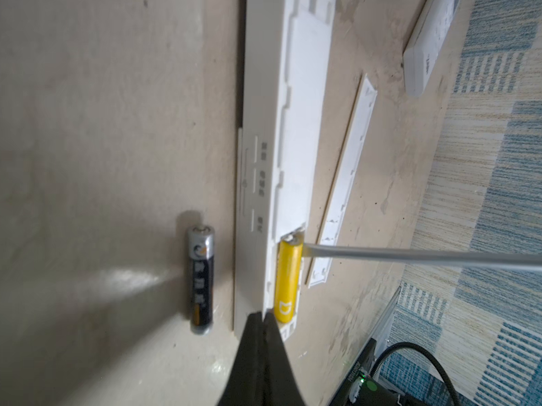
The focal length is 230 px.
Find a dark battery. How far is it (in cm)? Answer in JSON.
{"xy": [201, 280], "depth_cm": 8.7}
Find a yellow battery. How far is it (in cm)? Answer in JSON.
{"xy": [287, 277], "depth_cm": 9.9}
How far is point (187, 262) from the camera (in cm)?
9.2
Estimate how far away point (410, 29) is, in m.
0.217
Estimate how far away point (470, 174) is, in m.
0.485
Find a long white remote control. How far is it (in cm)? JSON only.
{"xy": [257, 209], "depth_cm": 9.1}
